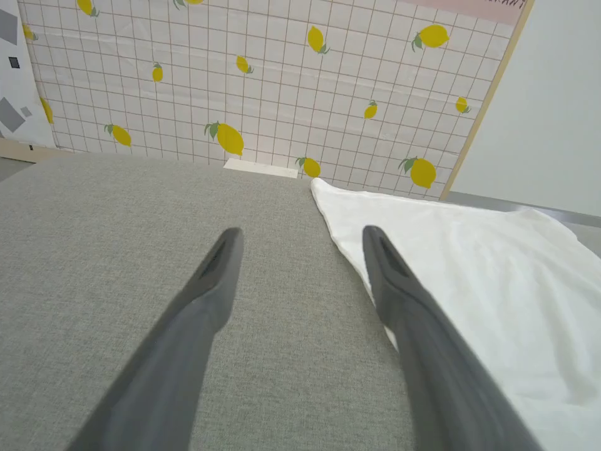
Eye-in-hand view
What's the length of the vector from pixel column 540, row 166 to pixel column 342, row 404 (millimeters)?
~1234 mm
Pixel column 540, row 166 vs pixel column 110, row 127, which is nearer the lens?
pixel column 110, row 127
Work out how far pixel column 342, row 404 is from the camera's viewpoint. [millimeters]
~190 mm
